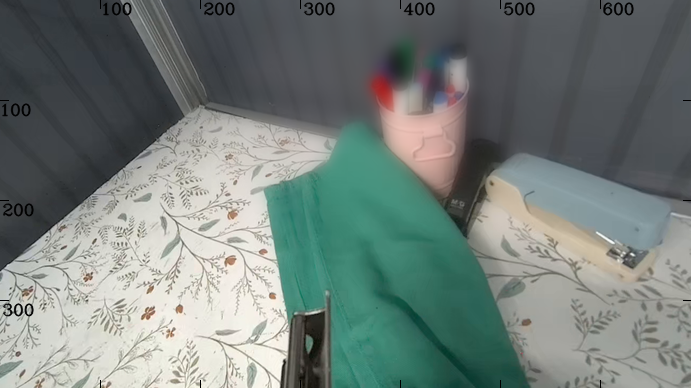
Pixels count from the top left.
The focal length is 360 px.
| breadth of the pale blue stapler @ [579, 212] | 6.5 cm |
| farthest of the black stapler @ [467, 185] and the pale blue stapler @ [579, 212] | the black stapler |
